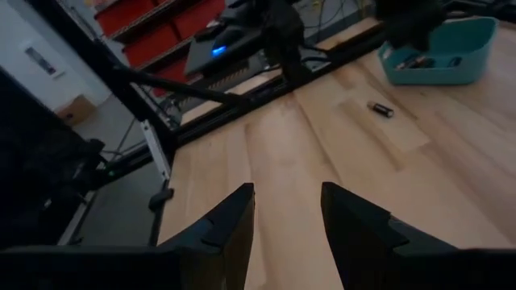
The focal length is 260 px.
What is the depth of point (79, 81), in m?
4.38
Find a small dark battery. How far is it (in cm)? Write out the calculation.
Position in the image: (379, 108)
Opposite edges: (367, 102), (393, 115)
Span in the image = √((393 - 367)² + (115 - 102)²) = 29 px
Actual span ≈ 5.1 cm
Distance = focal length × actual span / span in the image = 260 × 5.1 / 29 = 45.7 cm
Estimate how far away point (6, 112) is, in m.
2.13
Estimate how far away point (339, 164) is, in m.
0.40
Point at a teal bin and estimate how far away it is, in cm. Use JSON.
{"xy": [461, 39], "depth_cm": 43.5}
